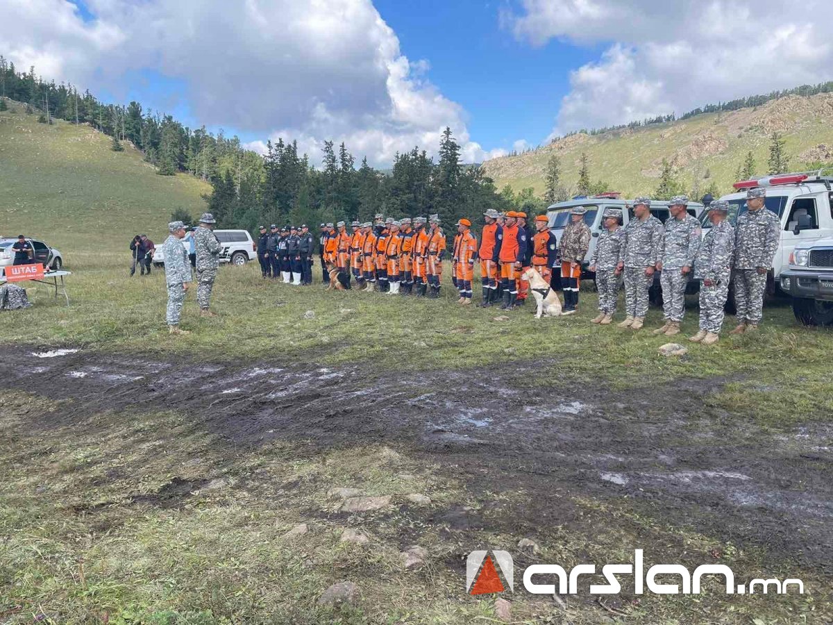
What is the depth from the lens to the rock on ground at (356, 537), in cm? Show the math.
Edges: (340, 536), (369, 540)
True size across the view ~ 14.7 cm
Size in pixels = sqrt((369 - 340)**2 + (540 - 536)**2) = 29 px
Focal length ~ 570 px
Depth = focal length * true size / size in pixels = 570 * 14.7 / 29 = 288.9 cm
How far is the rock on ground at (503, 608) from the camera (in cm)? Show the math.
Edges: (502, 598), (503, 621)
True size across the view ~ 9.7 cm
Size in pixels = sqrt((503 - 502)**2 + (621 - 598)**2) = 23 px
Depth = focal length * true size / size in pixels = 570 * 9.7 / 23 = 240.4 cm
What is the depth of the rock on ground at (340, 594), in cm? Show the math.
Edges: (318, 599), (356, 591)
True size across the view ~ 16.6 cm
Size in pixels = sqrt((356 - 318)**2 + (599 - 591)**2) = 39 px
Depth = focal length * true size / size in pixels = 570 * 16.6 / 39 = 242.6 cm
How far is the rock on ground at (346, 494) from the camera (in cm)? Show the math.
Edges: (326, 493), (362, 494)
True size across the view ~ 21.5 cm
Size in pixels = sqrt((362 - 326)**2 + (494 - 493)**2) = 36 px
Depth = focal length * true size / size in pixels = 570 * 21.5 / 36 = 340.4 cm
